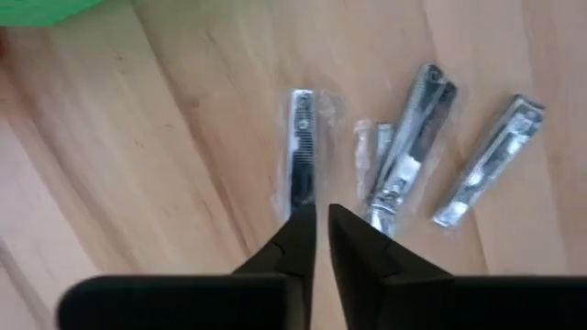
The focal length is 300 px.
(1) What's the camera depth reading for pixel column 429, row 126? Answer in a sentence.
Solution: It's about 157 mm away.
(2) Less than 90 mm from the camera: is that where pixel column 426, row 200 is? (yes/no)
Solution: No.
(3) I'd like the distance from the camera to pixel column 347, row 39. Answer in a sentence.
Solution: Its depth is about 152 mm.
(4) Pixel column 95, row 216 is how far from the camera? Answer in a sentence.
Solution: Its depth is about 173 mm.
